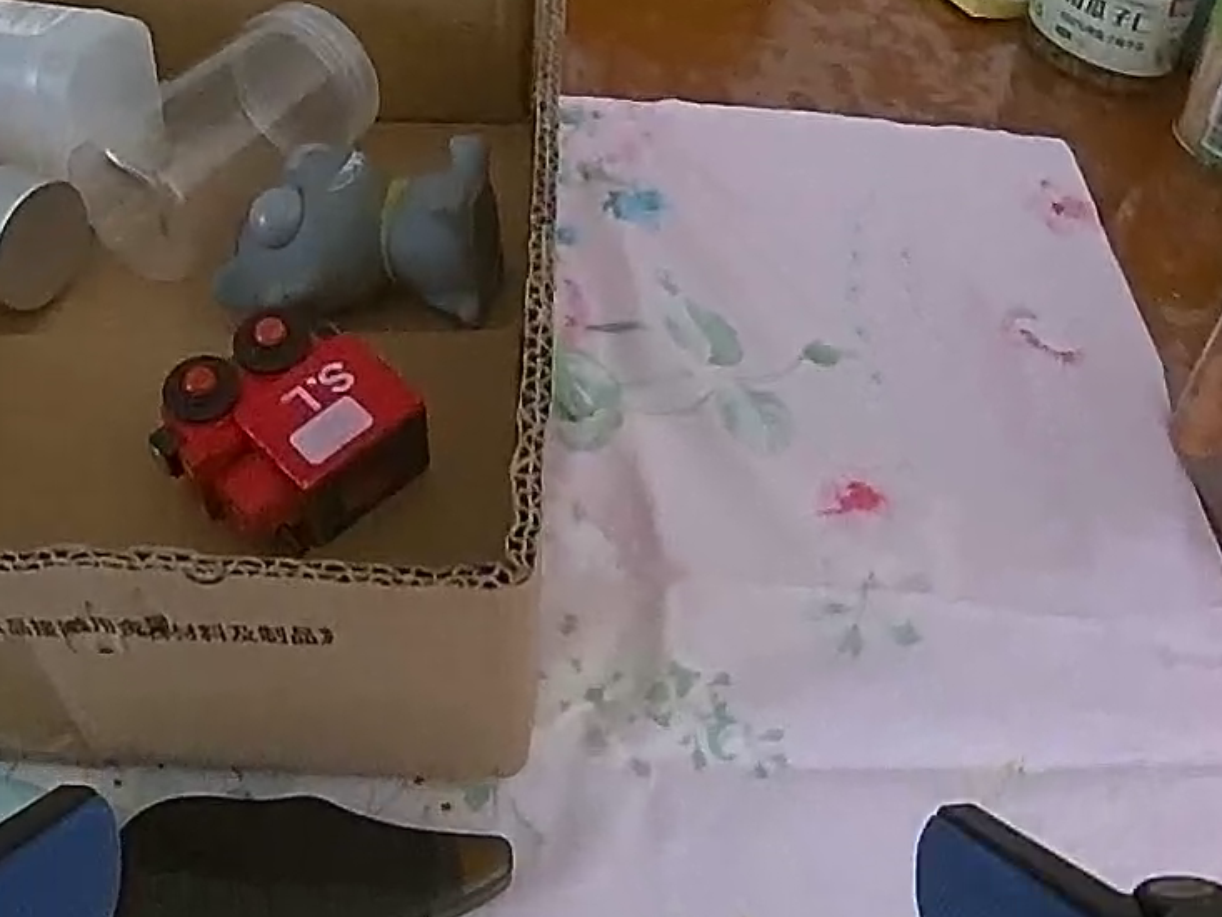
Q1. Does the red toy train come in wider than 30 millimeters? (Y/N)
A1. Y

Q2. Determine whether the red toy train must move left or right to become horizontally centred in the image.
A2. right

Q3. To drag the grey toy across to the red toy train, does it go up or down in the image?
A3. down

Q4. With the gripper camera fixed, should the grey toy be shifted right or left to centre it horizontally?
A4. right

